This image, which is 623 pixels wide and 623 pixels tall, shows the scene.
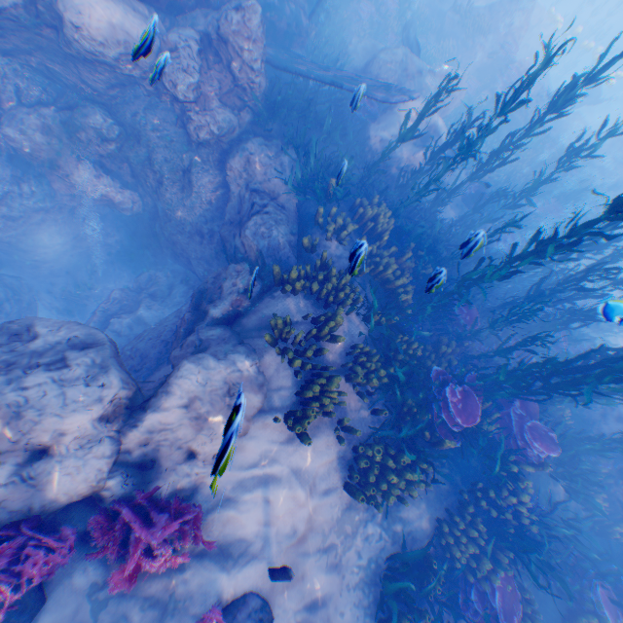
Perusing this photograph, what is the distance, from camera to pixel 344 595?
6027mm

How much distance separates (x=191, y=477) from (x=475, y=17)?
86.2 feet

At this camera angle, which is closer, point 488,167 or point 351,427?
point 351,427

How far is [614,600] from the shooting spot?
7207mm

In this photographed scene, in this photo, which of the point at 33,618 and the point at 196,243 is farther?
the point at 196,243

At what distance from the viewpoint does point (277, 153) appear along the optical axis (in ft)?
31.5

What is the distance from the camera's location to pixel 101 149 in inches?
374

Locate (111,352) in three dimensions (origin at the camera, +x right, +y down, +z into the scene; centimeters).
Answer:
(-364, 75, 567)

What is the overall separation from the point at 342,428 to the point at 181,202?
861cm

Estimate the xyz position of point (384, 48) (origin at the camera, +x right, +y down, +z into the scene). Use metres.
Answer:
(2.98, -10.80, 12.78)

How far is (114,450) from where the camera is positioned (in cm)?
507

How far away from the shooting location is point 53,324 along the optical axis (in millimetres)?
5922

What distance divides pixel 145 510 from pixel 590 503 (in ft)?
35.2

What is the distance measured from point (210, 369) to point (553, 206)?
1894 cm

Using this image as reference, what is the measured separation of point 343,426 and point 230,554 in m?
3.00

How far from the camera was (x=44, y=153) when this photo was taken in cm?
945

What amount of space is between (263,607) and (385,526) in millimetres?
3033

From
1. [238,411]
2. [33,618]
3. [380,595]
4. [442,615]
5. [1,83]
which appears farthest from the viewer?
[1,83]

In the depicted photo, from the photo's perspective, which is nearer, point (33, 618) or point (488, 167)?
point (33, 618)

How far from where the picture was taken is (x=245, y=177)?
30.0 ft

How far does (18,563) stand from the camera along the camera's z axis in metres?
4.07

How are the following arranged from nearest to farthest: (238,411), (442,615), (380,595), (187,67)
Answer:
(238,411) < (380,595) < (442,615) < (187,67)

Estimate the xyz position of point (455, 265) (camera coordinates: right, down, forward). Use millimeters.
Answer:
(4955, -1596, 10750)
